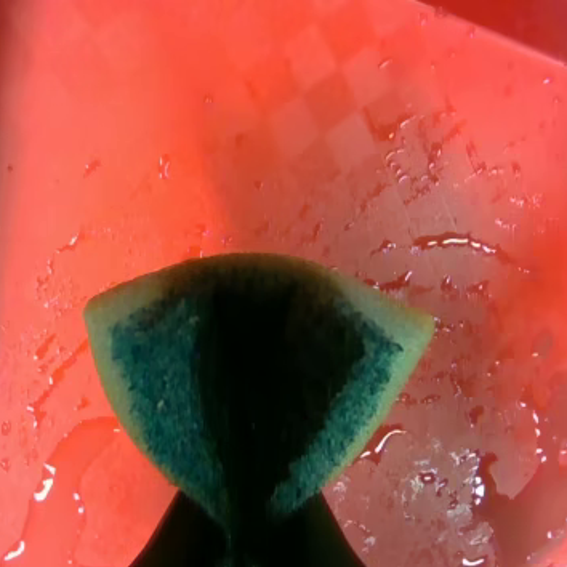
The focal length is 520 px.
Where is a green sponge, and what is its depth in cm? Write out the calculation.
Location: (257, 353)
Endpoints: (144, 452), (335, 274)
Apparent size = √((335 - 144)² + (452 - 274)²) = 261 px
Actual size ≈ 4.0 cm
Depth = focal length · actual size / apparent size = 520 · 4.0 / 261 = 8.0 cm
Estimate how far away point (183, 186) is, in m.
0.13
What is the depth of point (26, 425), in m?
0.14
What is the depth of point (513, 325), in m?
0.18
